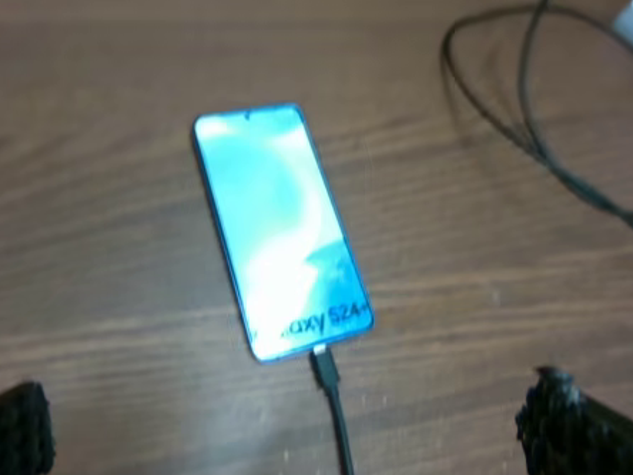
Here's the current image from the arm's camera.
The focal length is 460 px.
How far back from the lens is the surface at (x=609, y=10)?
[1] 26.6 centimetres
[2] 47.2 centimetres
2
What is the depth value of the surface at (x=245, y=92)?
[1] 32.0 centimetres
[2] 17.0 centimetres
1
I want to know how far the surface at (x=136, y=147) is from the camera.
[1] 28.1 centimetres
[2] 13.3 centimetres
1
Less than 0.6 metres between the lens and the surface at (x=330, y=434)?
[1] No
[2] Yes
2
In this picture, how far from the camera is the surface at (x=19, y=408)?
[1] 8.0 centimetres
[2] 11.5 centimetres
1
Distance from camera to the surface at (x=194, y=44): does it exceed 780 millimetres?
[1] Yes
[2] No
2
